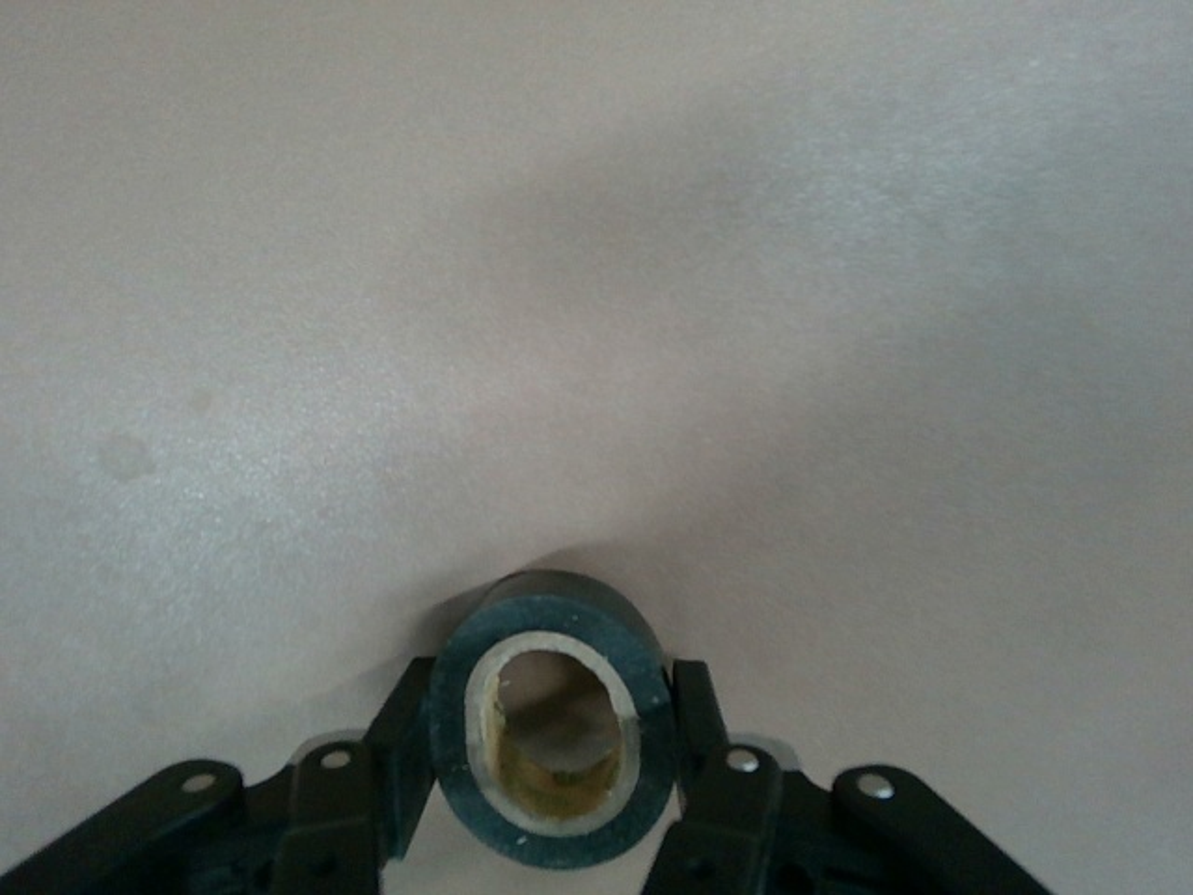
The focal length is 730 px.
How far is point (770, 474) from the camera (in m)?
0.157
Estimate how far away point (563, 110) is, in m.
0.144
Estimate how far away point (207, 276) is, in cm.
14.6
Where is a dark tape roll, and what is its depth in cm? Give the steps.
Location: (548, 819)
Endpoints: (432, 727), (672, 712)
Span in the image = sqrt((672 - 432)^2 + (727 - 712)^2) = 240 px
Physical span: about 4.5 cm
Depth = focal length * physical span / span in the image = 730 * 4.5 / 240 = 13.7 cm
